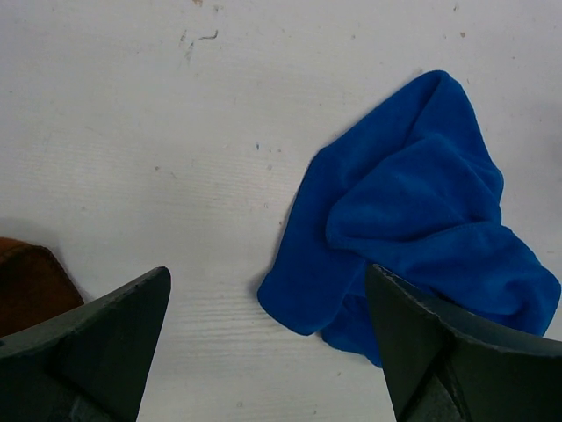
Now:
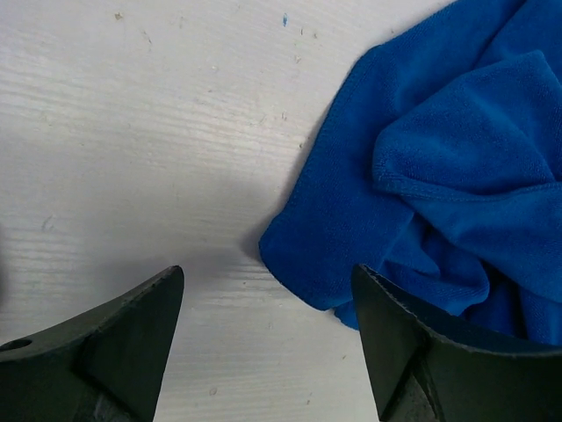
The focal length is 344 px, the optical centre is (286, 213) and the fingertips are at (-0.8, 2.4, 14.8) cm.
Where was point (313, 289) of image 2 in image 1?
[297, 321]
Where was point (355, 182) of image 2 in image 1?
[318, 244]
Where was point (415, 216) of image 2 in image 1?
[366, 261]
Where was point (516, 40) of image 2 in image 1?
[431, 121]
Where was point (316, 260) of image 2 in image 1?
[297, 300]
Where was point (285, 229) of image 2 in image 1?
[274, 281]
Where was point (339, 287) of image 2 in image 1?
[317, 317]
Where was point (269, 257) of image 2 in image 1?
[265, 301]
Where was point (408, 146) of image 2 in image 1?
[348, 215]
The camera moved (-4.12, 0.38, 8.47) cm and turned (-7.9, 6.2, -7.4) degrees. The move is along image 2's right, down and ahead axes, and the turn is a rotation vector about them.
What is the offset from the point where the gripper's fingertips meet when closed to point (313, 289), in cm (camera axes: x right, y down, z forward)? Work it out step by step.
Match in image 1: (297, 321)
Lens distortion: small
Corrected for the turn = (297, 321) rotated by (7.9, -6.2, 7.4) degrees = (249, 269)
Disparity in x = 249 - 313 = -64 px
Pixels from centre = 249 - 286 = -37 px
Depth = (focal length * move right - pixels from centre * move ahead) / disparity = (344 * (-4.12) - (-37) * 8.47) / (-64) = (-1417.28 - (-313.39)) / (-64) = -1103.89 / (-64) = 17.2 cm
Right of the camera = (x - centre x) * depth / focal length = (313 - 286) * 17.2 / 344 = 1.3 cm
Down from the camera = (y - centre y) * depth / focal length = (289 - 213) * 17.2 / 344 = 3.8 cm
Offset = (right, down, depth) - fingertips = (1.3, 3.8, 17.2) - (-0.8, 2.4, 14.8) = (2.1, 1.4, 2.4) cm
Between the fingers? no
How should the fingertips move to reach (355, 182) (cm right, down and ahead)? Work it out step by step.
Match in image 1: (318, 244)
Lens distortion: small
Corrected for the turn = (318, 244) rotated by (7.9, -6.2, 7.4) degrees = (280, 198)
Disparity in x = 280 - 355 = -75 px
Pixels from centre = 280 - 286 = -6 px
Depth = (focal length * move right - pixels from centre * move ahead) / disparity = (344 * (-4.12) - (-6) * 8.47) / (-75) = (-1417.28 - (-50.82)) / (-75) = -1366.46 / (-75) = 18.2 cm
Right of the camera = (x - centre x) * depth / focal length = (355 - 286) * 18.2 / 344 = 3.7 cm
Down from the camera = (y - centre y) * depth / focal length = (182 - 213) * 18.2 / 344 = -1.6 cm
Offset = (right, down, depth) - fingertips = (3.7, -1.6, 18.2) - (-0.8, 2.4, 14.8) = (4.5, -4.0, 3.4) cm
Between the fingers? no
